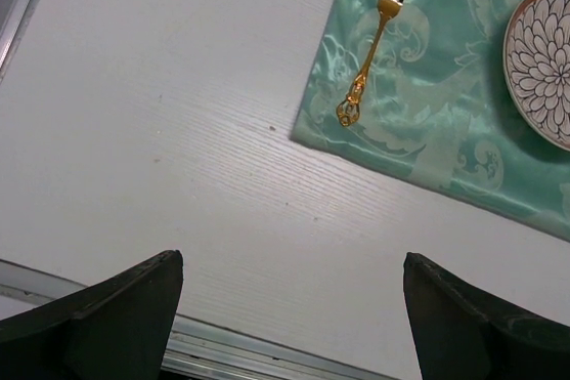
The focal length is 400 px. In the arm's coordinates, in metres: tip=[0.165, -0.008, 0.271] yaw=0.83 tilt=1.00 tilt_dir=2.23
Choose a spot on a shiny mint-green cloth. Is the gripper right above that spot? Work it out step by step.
Shiny mint-green cloth: at (441, 127)
Spot straight below the gripper: (236, 256)
Gap right in the image: about 0.225 m
Gap up in the image: about 0.145 m
Image right, in the arm's axes = (cos(yaw), sin(yaw)) = (cos(0.83), sin(0.83)) = (0.675, 0.738)
Image up, in the arm's axes = (-sin(yaw), cos(yaw)) = (-0.738, 0.675)
Move = gap right * image right + gap up * image up = 0.225 * (0.675, 0.738) + 0.145 * (-0.738, 0.675) = (0.045, 0.264) m
Goal = tip + move = (0.165, -0.008) + (0.045, 0.264) = (0.210, 0.256) m
Distance to move = sqrt(0.045^2 + 0.264^2) = 0.268 m
Lined up (within 0.02 m)? 0.268 >= 0.02, so no
